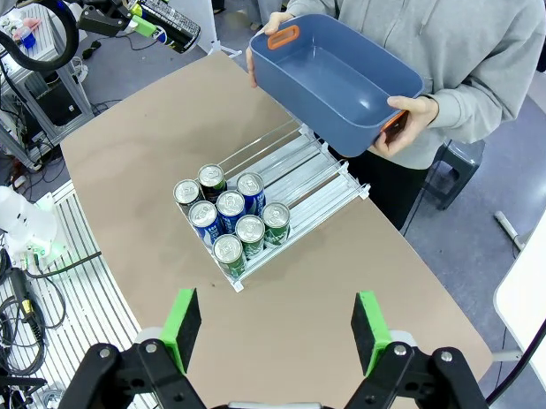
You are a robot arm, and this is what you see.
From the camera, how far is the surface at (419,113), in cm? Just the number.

45.8

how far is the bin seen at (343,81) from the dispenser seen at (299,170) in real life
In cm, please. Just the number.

24.3

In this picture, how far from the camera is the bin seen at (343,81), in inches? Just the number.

23.7

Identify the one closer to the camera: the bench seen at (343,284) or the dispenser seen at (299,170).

bench

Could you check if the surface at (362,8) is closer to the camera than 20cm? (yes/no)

no

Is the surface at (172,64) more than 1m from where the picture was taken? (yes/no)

yes

